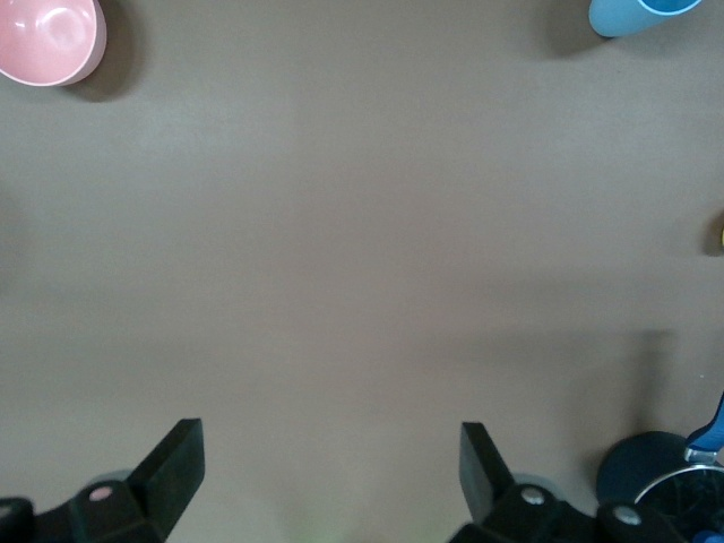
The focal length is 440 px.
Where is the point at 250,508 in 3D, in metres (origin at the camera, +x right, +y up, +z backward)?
(-0.167, -0.344, -0.636)

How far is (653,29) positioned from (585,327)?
1.190 feet

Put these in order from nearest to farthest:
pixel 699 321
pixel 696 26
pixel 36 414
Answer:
pixel 696 26 < pixel 699 321 < pixel 36 414

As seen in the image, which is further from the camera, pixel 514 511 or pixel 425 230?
pixel 425 230

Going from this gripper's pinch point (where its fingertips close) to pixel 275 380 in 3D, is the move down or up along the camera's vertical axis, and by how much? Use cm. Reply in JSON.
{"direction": "down", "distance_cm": 8.6}

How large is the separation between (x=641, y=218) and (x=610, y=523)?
1.811 ft

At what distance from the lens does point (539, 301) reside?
56.5cm

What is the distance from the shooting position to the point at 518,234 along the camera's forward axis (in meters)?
0.55

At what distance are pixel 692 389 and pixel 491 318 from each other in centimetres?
29.9

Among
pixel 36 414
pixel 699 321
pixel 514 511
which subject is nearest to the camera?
pixel 514 511

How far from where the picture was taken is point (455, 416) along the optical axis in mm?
599

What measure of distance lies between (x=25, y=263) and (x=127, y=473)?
32.2cm

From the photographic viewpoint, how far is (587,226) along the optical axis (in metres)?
0.55

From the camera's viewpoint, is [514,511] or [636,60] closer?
[514,511]

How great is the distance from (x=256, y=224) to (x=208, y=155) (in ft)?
0.33

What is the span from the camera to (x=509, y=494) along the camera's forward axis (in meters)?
0.11

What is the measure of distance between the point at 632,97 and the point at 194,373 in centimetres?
65.6

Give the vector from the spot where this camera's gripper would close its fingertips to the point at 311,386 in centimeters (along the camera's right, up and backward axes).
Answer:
(-6.1, -9.4, -43.1)

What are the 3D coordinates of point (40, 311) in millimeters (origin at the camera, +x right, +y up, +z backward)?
(-432, -51, -577)

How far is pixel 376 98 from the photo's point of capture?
52.0 cm

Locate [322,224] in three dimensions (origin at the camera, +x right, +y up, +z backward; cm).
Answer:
(-5.2, 6.1, -55.0)

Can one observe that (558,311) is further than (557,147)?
Yes

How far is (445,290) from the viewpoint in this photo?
563 mm

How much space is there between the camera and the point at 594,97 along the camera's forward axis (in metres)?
0.52

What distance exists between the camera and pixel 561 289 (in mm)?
562

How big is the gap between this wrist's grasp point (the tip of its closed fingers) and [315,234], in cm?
40.7

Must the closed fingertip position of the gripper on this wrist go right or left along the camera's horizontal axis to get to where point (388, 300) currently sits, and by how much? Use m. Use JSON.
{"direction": "right", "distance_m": 0.042}
